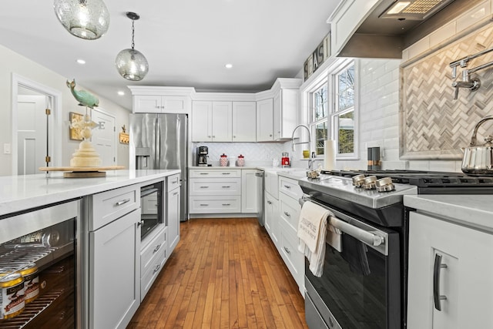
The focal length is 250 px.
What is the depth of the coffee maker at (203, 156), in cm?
477.3
